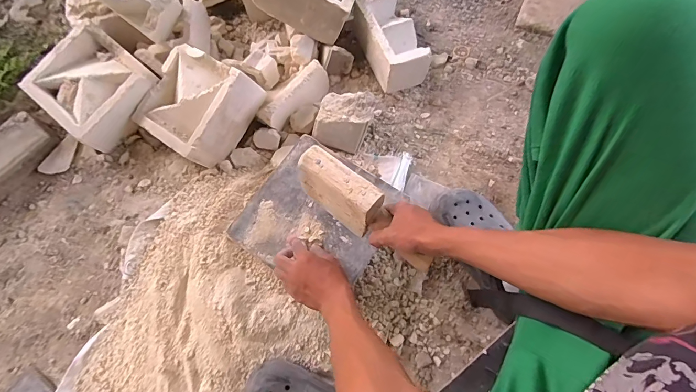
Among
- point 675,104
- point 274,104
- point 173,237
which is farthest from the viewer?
point 274,104

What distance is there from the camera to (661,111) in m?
0.306

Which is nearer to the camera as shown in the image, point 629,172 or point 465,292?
point 629,172

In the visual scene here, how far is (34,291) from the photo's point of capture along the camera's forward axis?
700mm

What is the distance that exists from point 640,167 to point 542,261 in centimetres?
12.0

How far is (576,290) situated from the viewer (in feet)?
1.125

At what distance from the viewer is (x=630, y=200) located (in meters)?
0.334

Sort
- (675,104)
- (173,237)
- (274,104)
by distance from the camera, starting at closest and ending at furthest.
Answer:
(675,104) → (173,237) → (274,104)

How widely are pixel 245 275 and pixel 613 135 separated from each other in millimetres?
553

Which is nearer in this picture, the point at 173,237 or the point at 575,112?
the point at 575,112

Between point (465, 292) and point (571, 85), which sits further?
point (465, 292)

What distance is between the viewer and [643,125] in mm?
313

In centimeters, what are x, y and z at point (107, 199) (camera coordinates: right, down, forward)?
(-50.2, 0.7, 75.2)

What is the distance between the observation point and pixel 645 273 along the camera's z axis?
0.990 feet

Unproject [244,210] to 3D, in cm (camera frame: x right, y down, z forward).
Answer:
(-18.9, 2.7, 65.9)

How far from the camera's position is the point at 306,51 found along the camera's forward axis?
0.794 meters

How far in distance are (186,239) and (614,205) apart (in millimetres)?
633

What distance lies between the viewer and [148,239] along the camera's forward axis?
2.278ft

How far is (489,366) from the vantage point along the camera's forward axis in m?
0.515

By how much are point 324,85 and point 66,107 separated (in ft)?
1.736

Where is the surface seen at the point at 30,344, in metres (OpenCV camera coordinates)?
(-0.586, 0.273, 0.665)

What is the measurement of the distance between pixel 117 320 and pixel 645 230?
0.784 metres

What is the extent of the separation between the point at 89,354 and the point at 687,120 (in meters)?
0.894
